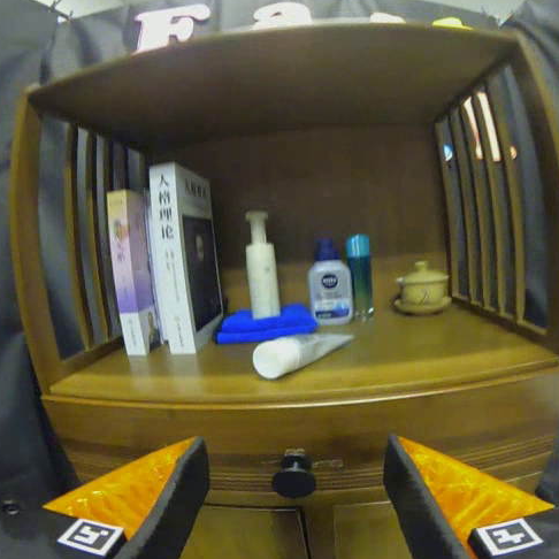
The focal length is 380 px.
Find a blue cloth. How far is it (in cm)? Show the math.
Location: (242, 329)
Edge pixels: (219, 329), (313, 318)
Size in pixels = √((313 - 219)² + (329 - 318)²) = 95 px
True size ≈ 12.2 cm
Distance from the camera = focal length × true size / size in pixels = 380 × 12.2 / 95 = 48.8 cm
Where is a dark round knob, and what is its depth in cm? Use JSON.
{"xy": [292, 482], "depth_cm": 25.5}
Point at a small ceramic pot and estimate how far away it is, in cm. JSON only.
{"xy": [426, 283], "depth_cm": 51.3}
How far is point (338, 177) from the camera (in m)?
0.61
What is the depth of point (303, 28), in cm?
26.9
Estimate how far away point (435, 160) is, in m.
0.59
